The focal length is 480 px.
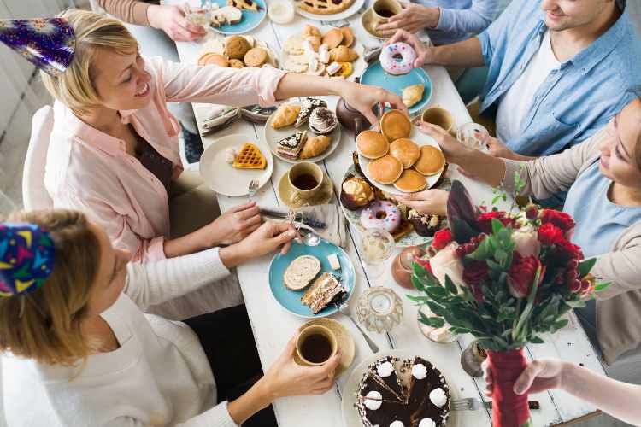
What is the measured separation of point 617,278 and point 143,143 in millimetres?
1567

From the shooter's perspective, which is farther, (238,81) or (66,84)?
(238,81)

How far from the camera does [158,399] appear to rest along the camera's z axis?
1330 millimetres

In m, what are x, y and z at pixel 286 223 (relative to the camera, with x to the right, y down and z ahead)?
(-0.11, 0.03, 1.57)

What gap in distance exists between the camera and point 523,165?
5.40ft

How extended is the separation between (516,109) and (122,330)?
1693mm

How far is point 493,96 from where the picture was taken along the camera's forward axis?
209 centimetres

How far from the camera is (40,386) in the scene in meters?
1.12

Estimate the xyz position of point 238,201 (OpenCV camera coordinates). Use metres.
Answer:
(-0.28, -0.04, 1.68)

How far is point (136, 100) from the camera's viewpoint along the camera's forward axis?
1518 millimetres

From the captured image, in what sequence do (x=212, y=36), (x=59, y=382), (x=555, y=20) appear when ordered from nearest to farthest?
(x=59, y=382) < (x=555, y=20) < (x=212, y=36)

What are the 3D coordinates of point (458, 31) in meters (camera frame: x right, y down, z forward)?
(0.63, -0.83, 2.20)

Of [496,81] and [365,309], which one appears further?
[496,81]

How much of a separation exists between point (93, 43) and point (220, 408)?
41.9 inches

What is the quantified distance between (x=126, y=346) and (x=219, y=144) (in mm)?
792

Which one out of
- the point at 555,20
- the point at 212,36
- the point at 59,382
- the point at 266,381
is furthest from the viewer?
the point at 212,36

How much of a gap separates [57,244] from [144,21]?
5.26 ft

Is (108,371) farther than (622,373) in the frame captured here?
No

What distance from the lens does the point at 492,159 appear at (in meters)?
1.65

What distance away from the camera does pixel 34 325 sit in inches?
37.9

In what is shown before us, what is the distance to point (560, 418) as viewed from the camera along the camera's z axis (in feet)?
4.14

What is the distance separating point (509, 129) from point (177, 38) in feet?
4.78

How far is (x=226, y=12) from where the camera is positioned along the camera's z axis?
2.04 m
